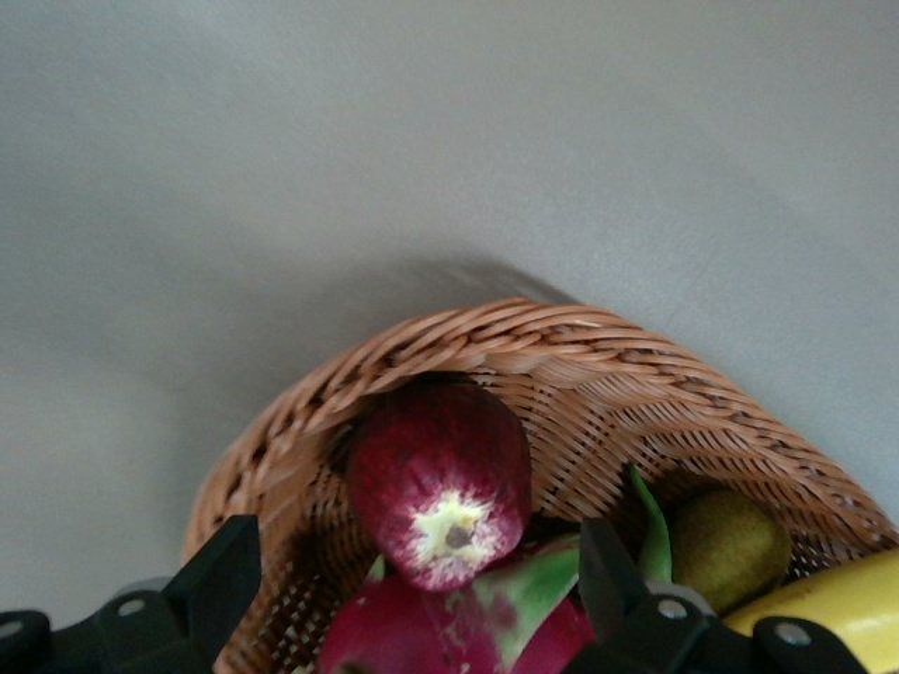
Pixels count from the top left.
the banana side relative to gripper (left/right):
Right.
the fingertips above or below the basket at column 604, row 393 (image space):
Below.
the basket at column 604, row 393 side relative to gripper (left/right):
Right.
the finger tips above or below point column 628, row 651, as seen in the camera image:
Above.
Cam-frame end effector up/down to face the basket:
Up.
